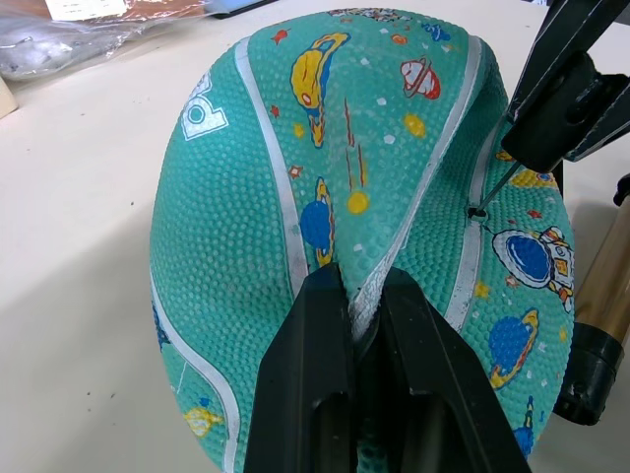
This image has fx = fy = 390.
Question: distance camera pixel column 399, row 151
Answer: ~87 millimetres

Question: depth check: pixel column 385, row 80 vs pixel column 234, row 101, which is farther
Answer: pixel column 234, row 101

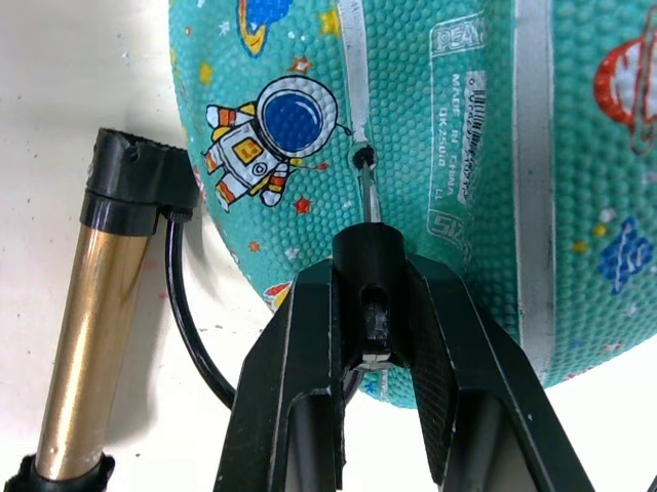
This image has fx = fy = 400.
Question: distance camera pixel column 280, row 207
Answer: ~107 millimetres

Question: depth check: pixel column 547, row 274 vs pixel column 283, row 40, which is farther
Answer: pixel column 283, row 40

